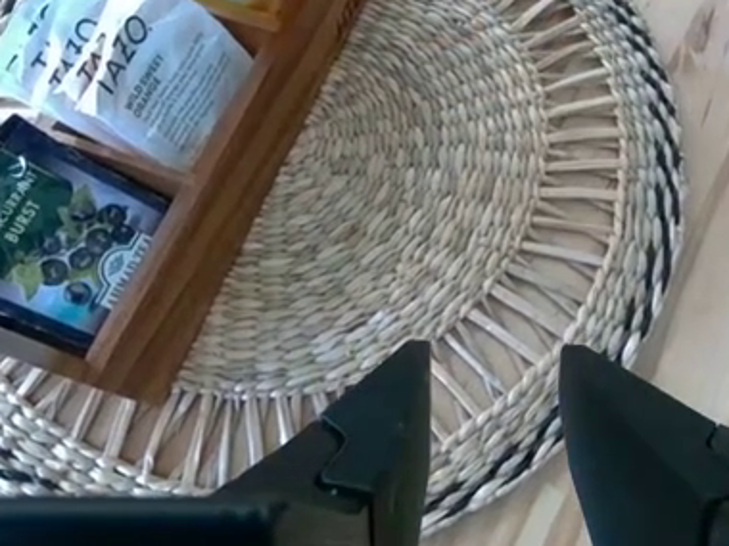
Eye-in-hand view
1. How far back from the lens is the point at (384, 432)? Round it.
0.07 m
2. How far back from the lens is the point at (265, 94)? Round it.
0.27 m
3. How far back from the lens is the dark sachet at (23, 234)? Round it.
0.24 m
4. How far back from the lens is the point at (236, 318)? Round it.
0.28 m
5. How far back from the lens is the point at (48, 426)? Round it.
0.27 m
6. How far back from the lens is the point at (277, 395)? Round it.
0.26 m
